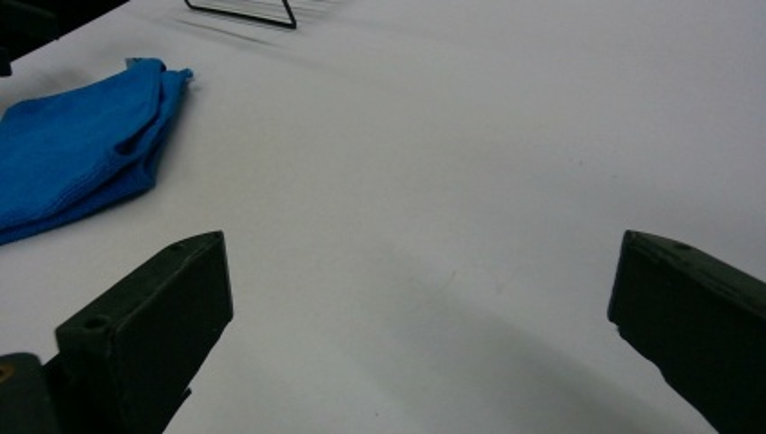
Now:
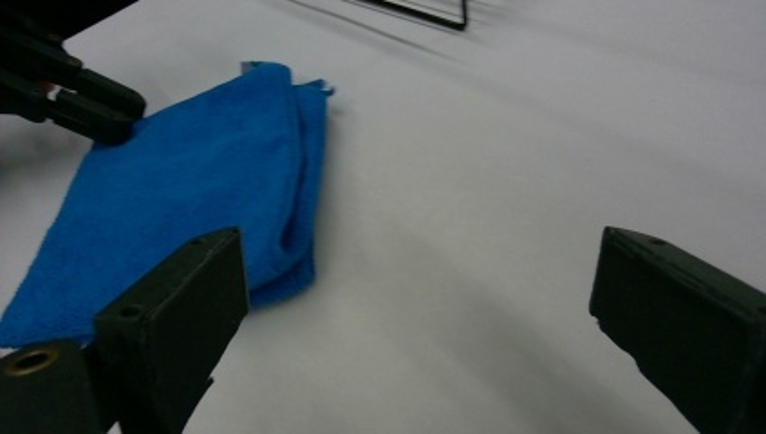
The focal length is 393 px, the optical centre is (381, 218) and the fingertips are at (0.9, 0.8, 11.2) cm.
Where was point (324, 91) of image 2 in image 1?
[186, 75]
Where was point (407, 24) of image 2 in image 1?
[250, 27]
